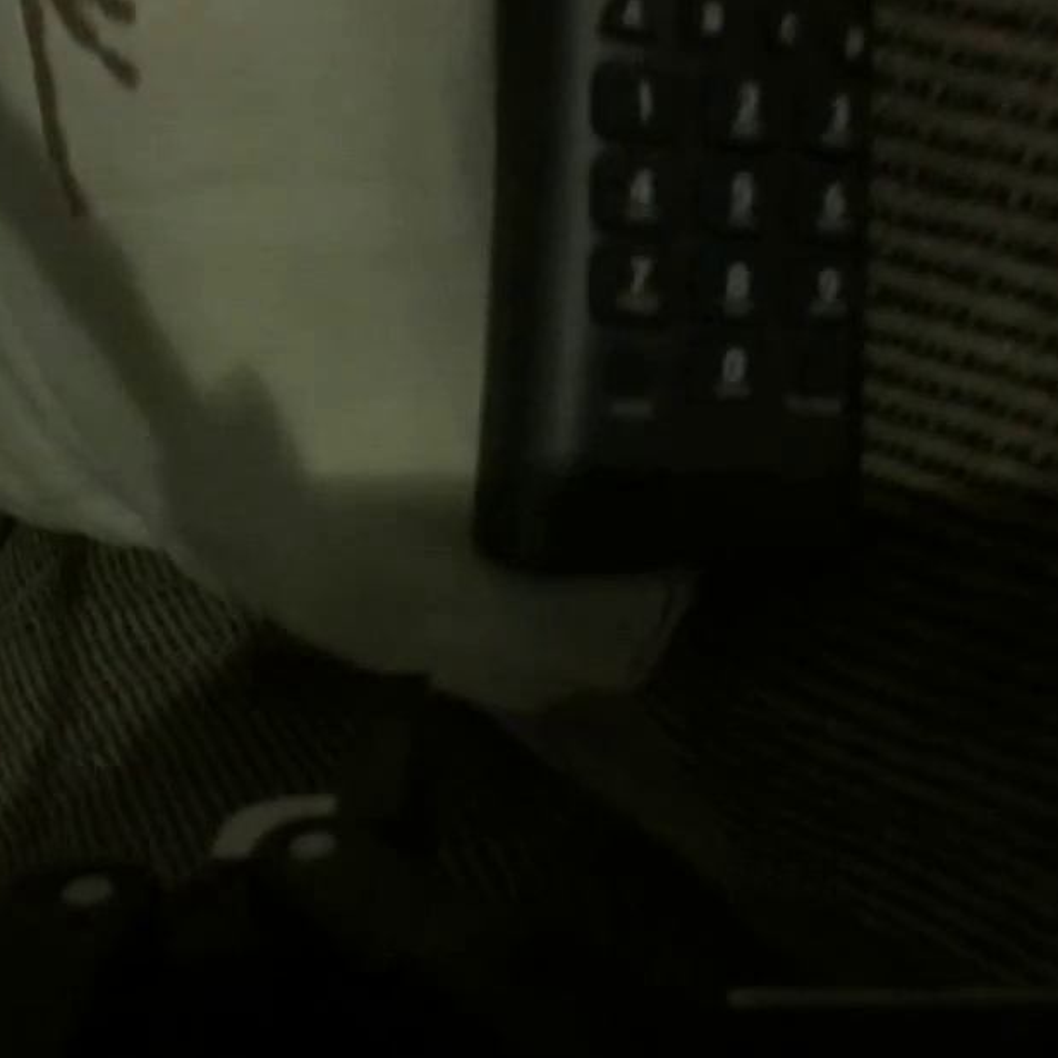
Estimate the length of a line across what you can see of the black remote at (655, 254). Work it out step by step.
Real size ~ 5.0 cm
Edge pixels: (490, 247), (866, 263)
Apparent size = sqrt((866 - 490)**2 + (263 - 247)**2) = 376 px
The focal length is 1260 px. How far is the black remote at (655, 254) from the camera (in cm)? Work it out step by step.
Distance from the camera = focal length * real size / apparent size = 1260 * 5.0 / 376 = 16.8 cm
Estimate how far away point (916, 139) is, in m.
0.172
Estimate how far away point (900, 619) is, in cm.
19.1
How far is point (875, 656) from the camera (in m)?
0.196
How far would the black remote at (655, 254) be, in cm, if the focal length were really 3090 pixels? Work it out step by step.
Distance from the camera = focal length * real size / apparent size = 3090 * 5.0 / 376 = 41.1 cm
